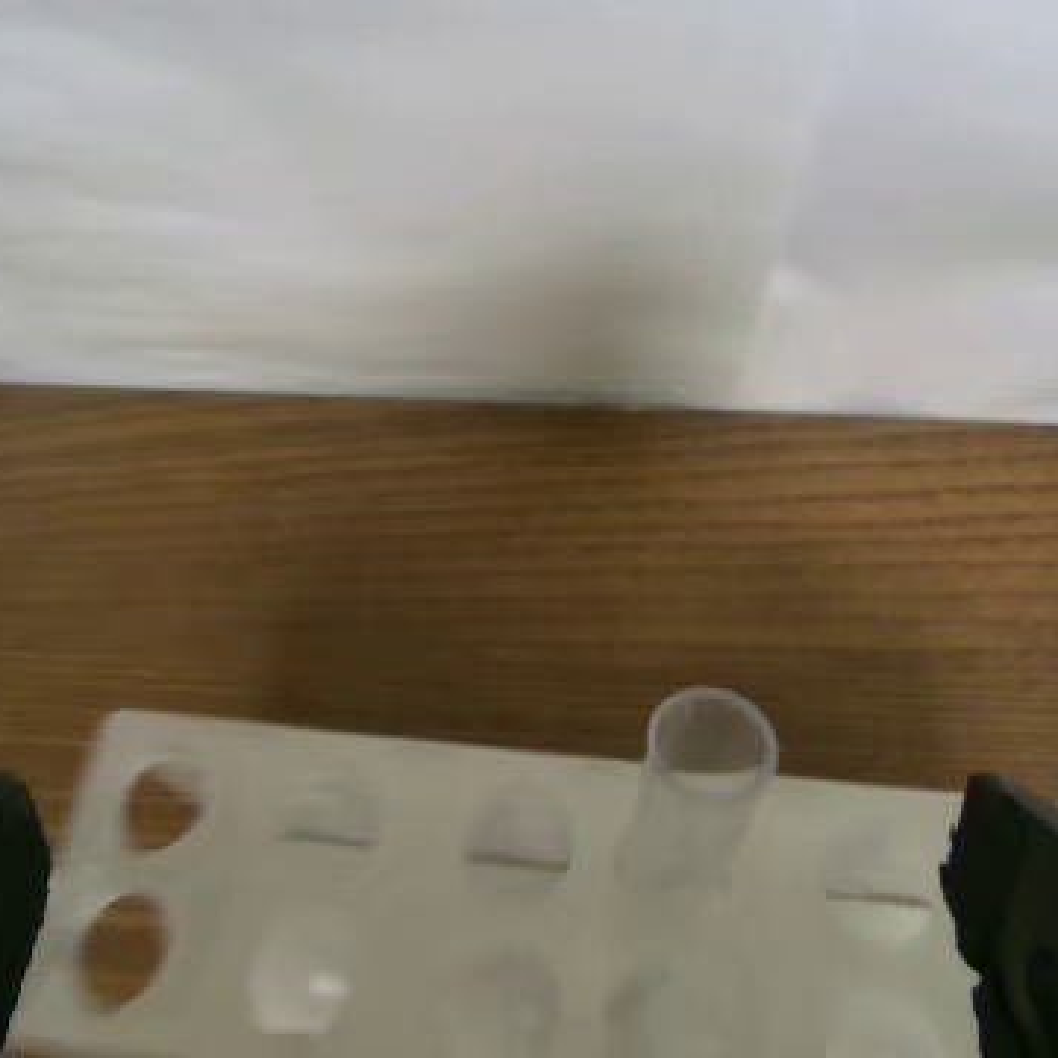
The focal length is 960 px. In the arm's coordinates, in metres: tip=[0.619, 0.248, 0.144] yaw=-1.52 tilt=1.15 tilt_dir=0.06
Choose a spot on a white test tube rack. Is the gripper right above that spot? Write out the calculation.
White test tube rack: pixel (436, 880)
Spot straight below the gripper: (534, 926)
Gap right in the image: about -0.016 m
Gap up in the image: about 0.006 m
Image right, in the arm's axes = (cos(yaw), sin(yaw)) = (cos(-1.52), sin(-1.52)) = (0.051, -0.999)
Image up, in the arm's axes = (-sin(yaw), cos(yaw)) = (0.999, 0.051)
Move = gap right * image right + gap up * image up = -0.016 * (0.051, -0.999) + 0.006 * (0.999, 0.051) = (0.005, 0.016) m
Target = tip + move = (0.619, 0.248) + (0.005, 0.016) = (0.624, 0.264) m
Length of the move = sqrt(0.005^2 + 0.016^2) = 0.017 m
Lined up (within 0.02 m)? 0.017 < 0.02, so yes
